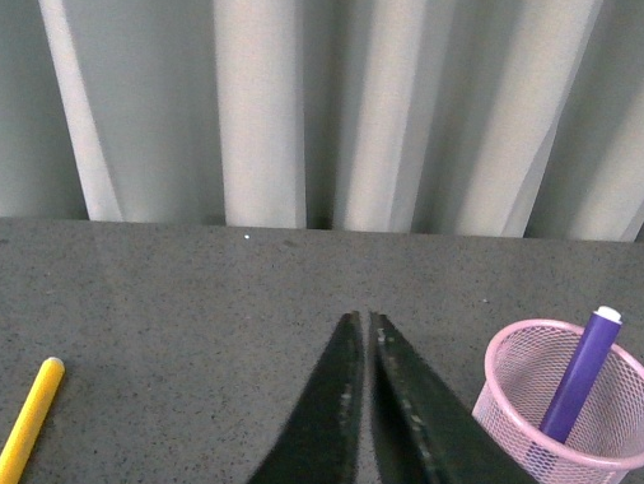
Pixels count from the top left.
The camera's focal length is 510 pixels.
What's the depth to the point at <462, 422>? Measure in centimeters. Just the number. 7.1
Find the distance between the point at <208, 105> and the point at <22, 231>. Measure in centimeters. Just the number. 23.3
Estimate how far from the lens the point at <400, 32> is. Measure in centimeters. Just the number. 42.4
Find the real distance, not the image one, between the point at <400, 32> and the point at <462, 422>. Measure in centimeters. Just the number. 40.9
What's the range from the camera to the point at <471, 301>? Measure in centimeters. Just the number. 46.7
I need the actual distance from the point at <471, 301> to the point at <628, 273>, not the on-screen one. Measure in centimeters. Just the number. 18.5
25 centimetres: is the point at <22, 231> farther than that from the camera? yes
